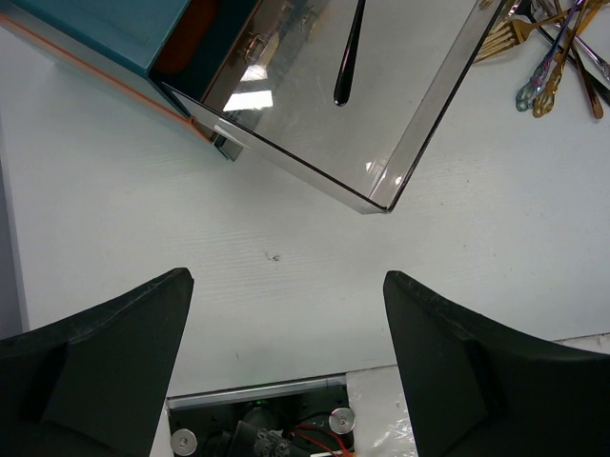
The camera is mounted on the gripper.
depth at the dark spoon located at (349,57) - 10.3 inches
depth at the surface at (216,98) - 11.3 inches
depth at the surface at (518,74) - 16.5 inches
